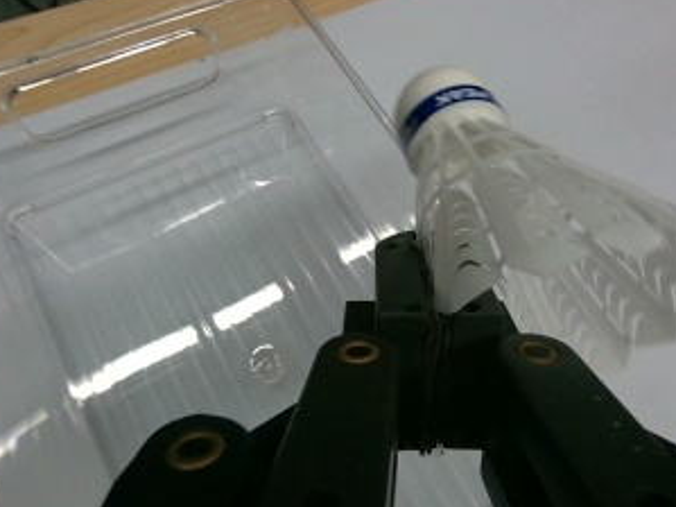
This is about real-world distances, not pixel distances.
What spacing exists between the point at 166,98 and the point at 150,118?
15 millimetres

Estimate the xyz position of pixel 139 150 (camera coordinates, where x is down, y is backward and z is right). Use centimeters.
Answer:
(-5.3, -25.8, -10.1)

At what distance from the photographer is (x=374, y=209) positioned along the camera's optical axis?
9.95 inches

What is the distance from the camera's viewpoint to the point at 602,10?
1.059ft

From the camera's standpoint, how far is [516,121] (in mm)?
281

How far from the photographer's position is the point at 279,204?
25.1 centimetres

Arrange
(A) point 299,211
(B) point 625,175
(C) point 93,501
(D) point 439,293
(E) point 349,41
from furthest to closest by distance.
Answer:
(E) point 349,41, (B) point 625,175, (A) point 299,211, (C) point 93,501, (D) point 439,293

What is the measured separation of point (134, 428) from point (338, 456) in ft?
0.594

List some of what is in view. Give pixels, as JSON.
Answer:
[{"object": "shuttlecock", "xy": [548, 229]}, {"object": "clear tray", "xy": [118, 247]}]

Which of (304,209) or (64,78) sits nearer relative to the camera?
(304,209)

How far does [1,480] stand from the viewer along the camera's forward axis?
198 millimetres

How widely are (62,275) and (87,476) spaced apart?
0.088 meters

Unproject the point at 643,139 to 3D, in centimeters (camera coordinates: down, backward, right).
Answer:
(-6.9, -28.2, 18.4)

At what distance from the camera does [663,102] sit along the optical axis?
294 millimetres

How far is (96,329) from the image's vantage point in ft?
0.729

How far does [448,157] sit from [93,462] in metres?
0.186

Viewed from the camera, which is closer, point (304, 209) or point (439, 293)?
point (439, 293)

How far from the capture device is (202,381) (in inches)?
8.49
